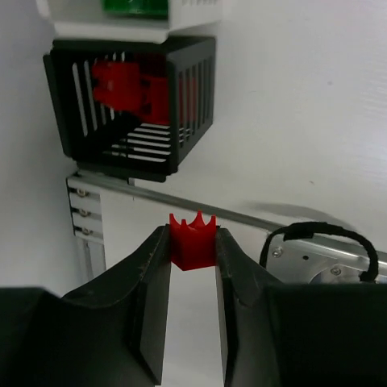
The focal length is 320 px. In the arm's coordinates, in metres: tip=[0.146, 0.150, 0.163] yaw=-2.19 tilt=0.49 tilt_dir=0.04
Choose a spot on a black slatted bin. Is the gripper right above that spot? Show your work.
Black slatted bin: pixel (131, 97)
Spot straight below the gripper: (193, 233)
Offset right in the image: about -0.075 m
Offset up in the image: about 0.043 m
Image right, in the arm's axes = (cos(yaw), sin(yaw)) = (cos(-2.19), sin(-2.19)) = (-0.580, -0.814)
Image up, in the arm's axes = (-sin(yaw), cos(yaw)) = (0.814, -0.580)
Move = offset right * image right + offset up * image up = -0.075 * (-0.580, -0.814) + 0.043 * (0.814, -0.580) = (0.079, 0.036) m
Goal = tip + move = (0.146, 0.150) + (0.079, 0.036) = (0.225, 0.186) m
Distance to move = sqrt(0.079^2 + 0.036^2) = 0.087 m
Lined up (within 0.02 m)? 0.087 >= 0.02, so no
